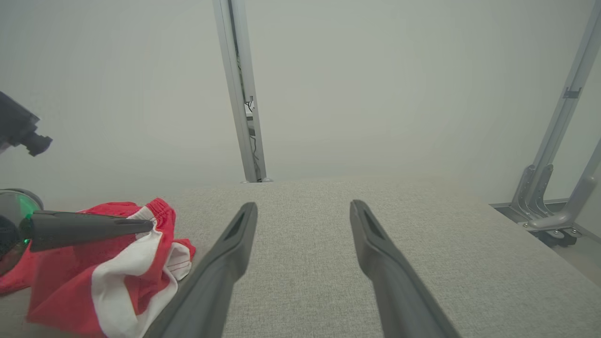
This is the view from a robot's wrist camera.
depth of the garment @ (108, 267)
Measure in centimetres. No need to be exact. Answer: Around 17 centimetres.
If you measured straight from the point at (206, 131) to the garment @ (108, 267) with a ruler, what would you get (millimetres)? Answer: Close to 582 millimetres.
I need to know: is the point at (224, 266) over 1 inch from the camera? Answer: yes
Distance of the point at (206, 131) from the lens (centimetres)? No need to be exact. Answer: About 69 centimetres.
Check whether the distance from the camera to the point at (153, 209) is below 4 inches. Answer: no
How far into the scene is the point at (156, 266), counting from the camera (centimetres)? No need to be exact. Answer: Roughly 20 centimetres from the viewpoint.
